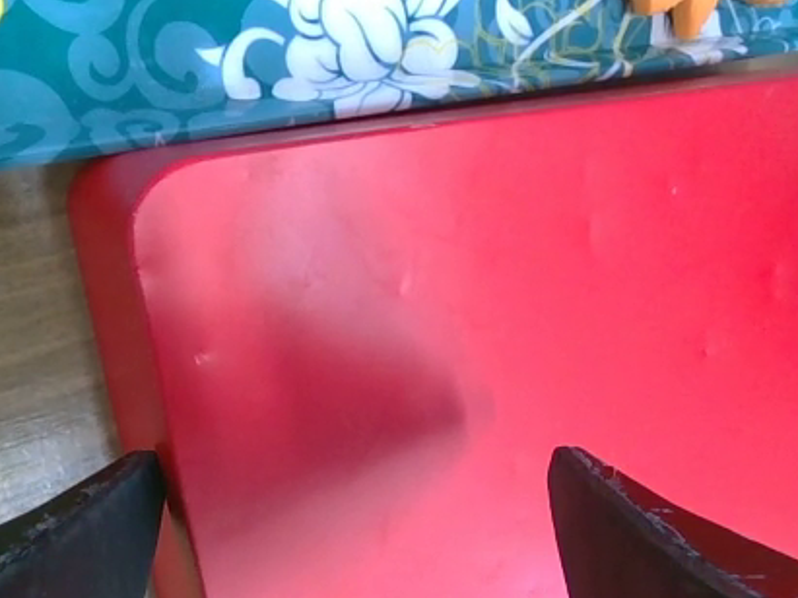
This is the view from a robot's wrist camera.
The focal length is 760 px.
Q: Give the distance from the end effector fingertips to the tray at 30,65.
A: Right now, the tray at 30,65 is 11.1 cm from the gripper tips.
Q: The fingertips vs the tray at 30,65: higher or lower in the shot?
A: In the shot, the fingertips appear lower than the tray at 30,65.
